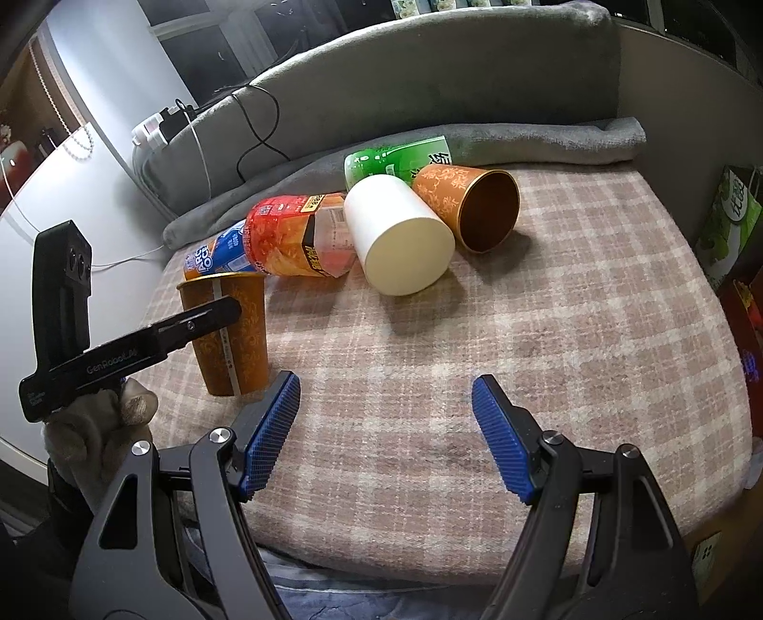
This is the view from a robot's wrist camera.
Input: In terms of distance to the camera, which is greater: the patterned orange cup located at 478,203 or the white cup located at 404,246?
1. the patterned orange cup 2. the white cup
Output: 1
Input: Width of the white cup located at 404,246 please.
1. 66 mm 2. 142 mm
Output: 1
